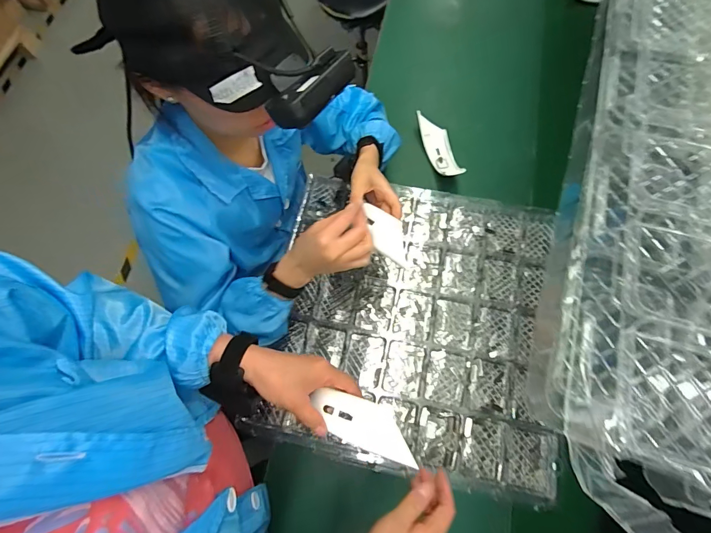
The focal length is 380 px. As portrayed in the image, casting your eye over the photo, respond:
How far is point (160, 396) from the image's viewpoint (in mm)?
298

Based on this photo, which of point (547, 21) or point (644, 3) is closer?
point (644, 3)

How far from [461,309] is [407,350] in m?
0.12

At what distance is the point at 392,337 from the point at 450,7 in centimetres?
86.1

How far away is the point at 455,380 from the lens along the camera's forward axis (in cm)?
64.0

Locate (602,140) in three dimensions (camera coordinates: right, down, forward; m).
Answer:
(0.166, -0.085, 0.254)

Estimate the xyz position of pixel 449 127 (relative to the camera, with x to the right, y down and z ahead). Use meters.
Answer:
(0.226, -0.335, 0.910)

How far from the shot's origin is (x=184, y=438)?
0.29 m

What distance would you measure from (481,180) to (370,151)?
1.318ft

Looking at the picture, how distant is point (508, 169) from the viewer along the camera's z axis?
910mm

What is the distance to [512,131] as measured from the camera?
35.53 inches

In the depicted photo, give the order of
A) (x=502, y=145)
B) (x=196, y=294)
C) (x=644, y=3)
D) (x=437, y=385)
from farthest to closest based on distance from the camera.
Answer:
(x=502, y=145) → (x=437, y=385) → (x=196, y=294) → (x=644, y=3)

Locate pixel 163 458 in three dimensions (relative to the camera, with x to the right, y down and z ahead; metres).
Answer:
(-0.134, 0.134, 0.262)

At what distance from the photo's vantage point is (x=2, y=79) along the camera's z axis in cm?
193.4

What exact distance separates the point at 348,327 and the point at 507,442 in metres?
0.32

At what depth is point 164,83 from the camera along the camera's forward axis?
1.287ft

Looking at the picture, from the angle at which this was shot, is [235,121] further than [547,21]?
No

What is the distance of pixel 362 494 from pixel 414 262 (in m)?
0.41

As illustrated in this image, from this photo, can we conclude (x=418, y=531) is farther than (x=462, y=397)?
No

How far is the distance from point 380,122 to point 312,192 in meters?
0.19

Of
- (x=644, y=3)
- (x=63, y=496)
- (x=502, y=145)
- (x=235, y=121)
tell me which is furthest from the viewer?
(x=502, y=145)

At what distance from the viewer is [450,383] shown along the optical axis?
0.64m

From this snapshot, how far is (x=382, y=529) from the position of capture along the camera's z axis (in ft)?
1.24
